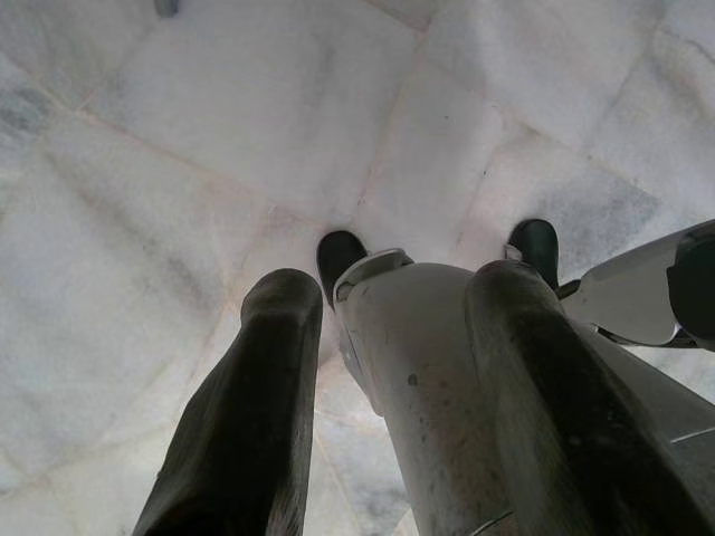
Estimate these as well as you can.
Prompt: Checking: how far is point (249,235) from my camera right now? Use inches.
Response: 23 in

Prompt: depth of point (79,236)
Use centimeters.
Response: 58 cm

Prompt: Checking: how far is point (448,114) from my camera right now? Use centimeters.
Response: 60 cm

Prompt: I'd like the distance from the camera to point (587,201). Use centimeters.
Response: 63 cm

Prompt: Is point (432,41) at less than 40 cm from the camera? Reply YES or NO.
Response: NO

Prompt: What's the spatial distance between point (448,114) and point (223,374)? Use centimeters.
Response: 59 cm

